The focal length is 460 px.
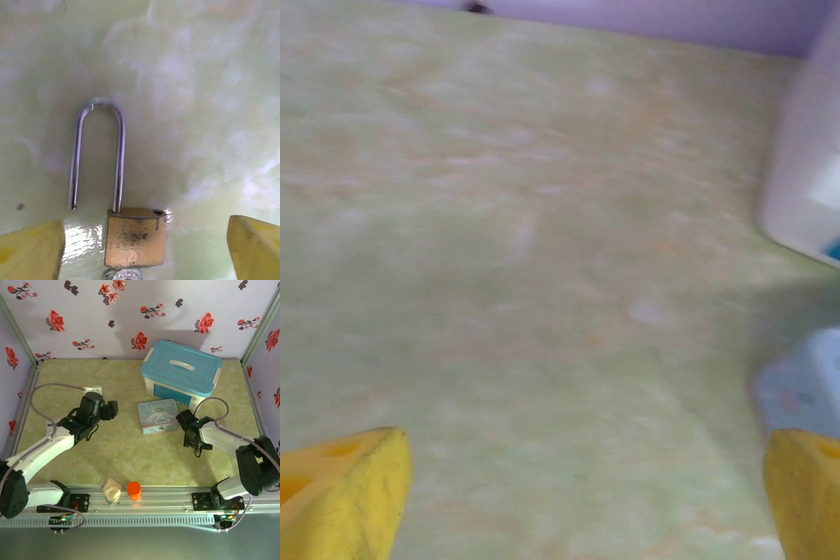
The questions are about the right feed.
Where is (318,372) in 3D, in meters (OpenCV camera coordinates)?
(-0.136, 0.052, 0.263)

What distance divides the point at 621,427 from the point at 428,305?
14.0 cm

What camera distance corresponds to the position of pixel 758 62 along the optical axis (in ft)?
1.520

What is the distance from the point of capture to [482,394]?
0.268 meters

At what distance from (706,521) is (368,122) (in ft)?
1.176

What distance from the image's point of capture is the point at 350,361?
10.56 inches

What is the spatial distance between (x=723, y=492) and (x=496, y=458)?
0.131 metres

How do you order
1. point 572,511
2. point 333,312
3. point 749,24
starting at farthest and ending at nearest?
point 749,24, point 333,312, point 572,511

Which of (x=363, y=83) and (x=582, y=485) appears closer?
(x=582, y=485)

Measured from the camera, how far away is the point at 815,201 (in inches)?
11.37

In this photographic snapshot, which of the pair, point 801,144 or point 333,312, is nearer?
point 333,312

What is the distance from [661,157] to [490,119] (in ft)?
0.473

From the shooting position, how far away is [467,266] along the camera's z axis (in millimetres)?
307

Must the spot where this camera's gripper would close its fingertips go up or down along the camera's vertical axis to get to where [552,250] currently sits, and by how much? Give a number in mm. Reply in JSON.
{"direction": "up", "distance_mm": 50}

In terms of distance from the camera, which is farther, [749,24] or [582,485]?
[749,24]

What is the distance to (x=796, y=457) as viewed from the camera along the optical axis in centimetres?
7.8

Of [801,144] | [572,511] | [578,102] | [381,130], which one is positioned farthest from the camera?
[578,102]

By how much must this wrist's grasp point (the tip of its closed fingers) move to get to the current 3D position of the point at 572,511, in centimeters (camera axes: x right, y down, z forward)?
(0.1, 9.4, 14.9)

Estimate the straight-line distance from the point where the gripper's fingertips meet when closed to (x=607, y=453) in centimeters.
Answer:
18.1

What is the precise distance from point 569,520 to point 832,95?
0.289m

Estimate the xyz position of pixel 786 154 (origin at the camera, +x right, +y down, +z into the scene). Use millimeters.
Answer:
(170, -94, 335)

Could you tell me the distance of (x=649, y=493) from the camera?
0.253 meters

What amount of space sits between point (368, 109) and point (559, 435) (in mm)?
284

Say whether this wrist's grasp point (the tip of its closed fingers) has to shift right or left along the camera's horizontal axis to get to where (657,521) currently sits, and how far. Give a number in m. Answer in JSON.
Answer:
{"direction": "right", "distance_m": 0.048}

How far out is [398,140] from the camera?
350mm

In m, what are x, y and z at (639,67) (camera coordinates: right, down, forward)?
(0.076, -0.202, 0.432)

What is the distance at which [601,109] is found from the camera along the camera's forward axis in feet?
1.304
